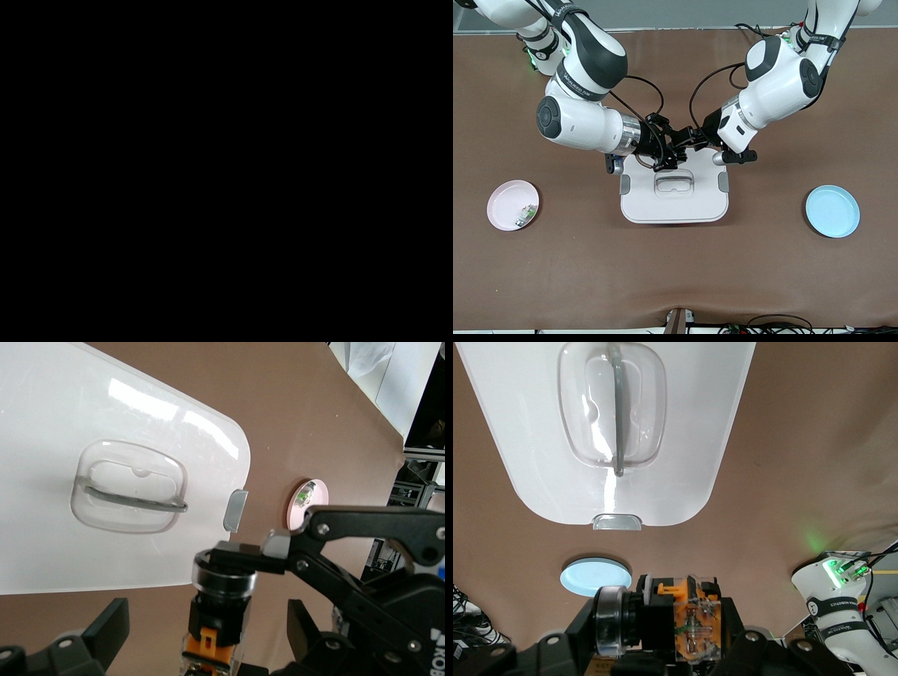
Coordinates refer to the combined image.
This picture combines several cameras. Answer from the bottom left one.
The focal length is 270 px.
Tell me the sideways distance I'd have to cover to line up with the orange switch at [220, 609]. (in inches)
right: 0.3 inches
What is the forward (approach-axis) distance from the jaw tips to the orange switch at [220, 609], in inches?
0.4 inches
